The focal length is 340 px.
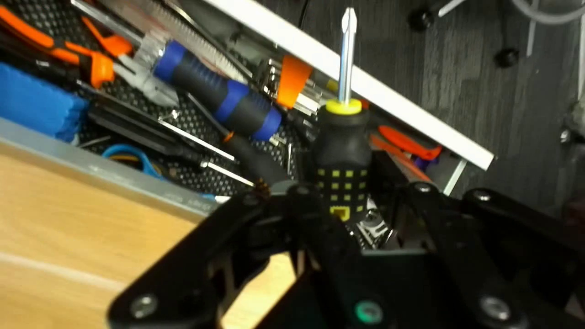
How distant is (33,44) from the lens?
0.294 metres

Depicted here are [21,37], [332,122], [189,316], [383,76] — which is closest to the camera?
[189,316]

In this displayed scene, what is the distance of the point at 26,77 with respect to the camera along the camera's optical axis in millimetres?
285

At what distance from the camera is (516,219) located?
0.341 feet

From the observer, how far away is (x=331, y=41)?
3.455 ft

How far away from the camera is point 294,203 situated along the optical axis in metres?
0.113

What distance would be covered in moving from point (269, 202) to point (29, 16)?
0.336 metres

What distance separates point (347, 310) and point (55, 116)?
324 mm

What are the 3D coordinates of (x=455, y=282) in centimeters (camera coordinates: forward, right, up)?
(7.4, 3.6, -2.6)

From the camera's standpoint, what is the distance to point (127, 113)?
336 millimetres

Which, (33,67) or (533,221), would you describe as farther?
(33,67)

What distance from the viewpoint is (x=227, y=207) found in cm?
11.1

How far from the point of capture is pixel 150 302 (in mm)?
75

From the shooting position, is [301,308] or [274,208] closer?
[301,308]

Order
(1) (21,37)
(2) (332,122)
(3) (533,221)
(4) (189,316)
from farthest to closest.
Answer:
(1) (21,37) > (2) (332,122) > (3) (533,221) > (4) (189,316)

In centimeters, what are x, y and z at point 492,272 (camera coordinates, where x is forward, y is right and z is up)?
(7.6, 4.5, -2.4)

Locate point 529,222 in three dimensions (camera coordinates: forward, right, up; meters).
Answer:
(0.102, 0.072, -0.018)

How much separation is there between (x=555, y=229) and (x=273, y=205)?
0.283 feet

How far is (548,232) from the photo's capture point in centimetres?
9.8

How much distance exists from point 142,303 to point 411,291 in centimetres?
6.1

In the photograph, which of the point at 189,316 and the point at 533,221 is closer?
the point at 189,316

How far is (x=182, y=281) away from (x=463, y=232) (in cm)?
7.4

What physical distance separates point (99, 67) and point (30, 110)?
0.068 m
